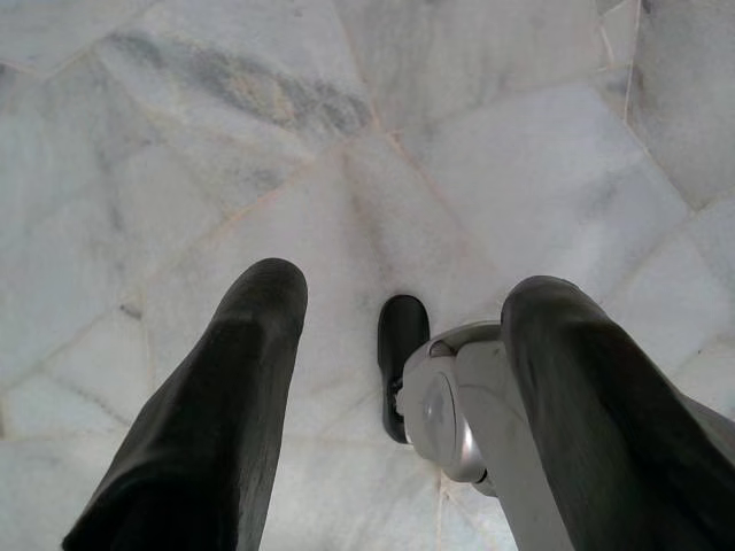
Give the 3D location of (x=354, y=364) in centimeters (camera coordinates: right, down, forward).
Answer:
(-2.2, 12.4, 63.9)

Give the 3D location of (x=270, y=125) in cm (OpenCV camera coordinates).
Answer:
(-13.9, -20.5, 65.1)

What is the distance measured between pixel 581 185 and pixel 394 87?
0.301 m

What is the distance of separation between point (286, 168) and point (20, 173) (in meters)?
0.364

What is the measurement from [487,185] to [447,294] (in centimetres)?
16.4

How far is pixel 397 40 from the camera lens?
2.188 feet

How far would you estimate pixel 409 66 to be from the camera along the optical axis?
2.183 ft

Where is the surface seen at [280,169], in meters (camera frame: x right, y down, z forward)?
(-0.123, -0.144, 0.649)

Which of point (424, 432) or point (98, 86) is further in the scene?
point (98, 86)

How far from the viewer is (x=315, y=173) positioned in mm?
650

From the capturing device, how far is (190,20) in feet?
2.156

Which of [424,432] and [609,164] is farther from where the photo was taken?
[609,164]

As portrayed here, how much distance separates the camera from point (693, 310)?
66.6 cm

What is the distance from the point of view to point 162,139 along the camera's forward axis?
0.647 metres

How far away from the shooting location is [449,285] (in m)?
0.649

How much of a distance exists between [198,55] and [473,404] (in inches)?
24.93

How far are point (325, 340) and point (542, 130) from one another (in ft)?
1.403

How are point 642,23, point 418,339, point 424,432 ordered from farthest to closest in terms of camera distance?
point 642,23
point 418,339
point 424,432

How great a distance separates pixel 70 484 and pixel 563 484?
29.13 inches

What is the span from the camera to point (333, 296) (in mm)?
643

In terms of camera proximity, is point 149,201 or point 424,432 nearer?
point 424,432

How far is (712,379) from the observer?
661 mm

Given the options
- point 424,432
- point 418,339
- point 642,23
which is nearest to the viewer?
point 424,432
